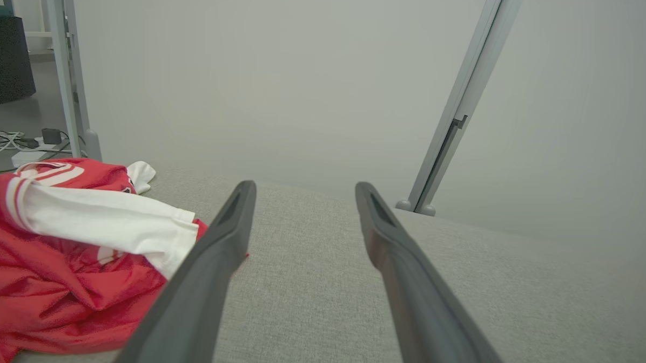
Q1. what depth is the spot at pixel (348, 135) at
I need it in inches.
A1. roughly 27.5 in

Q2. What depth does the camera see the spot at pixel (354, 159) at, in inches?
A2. roughly 28.7 in

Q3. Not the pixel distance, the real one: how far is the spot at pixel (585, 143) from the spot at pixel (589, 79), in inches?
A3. roughly 6.2 in

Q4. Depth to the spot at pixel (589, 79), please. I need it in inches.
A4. roughly 22.8 in

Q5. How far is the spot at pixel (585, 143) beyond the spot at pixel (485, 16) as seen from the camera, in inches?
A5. roughly 3.5 in

